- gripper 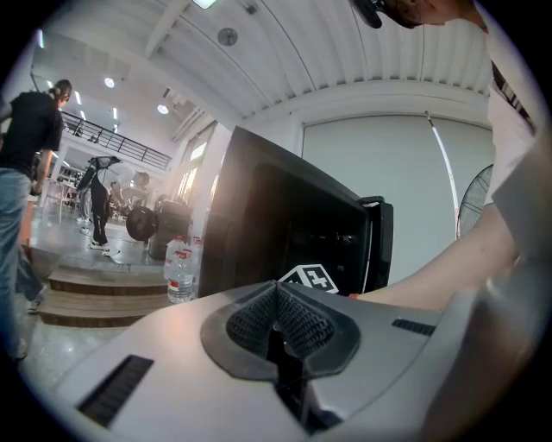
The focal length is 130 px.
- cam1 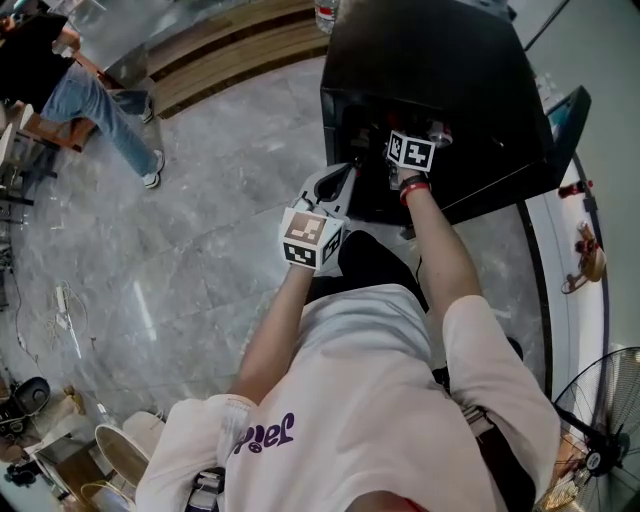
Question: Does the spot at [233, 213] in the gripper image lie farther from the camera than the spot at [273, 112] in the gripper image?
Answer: nope

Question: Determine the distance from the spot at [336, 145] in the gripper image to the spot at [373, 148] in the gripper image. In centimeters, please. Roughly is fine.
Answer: They're about 48 cm apart.

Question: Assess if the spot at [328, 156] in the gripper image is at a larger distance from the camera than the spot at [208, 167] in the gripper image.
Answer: nope

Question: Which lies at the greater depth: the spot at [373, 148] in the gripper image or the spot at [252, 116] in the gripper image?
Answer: The spot at [252, 116] in the gripper image is the farther one.

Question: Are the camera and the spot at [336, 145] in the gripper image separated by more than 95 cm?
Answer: yep

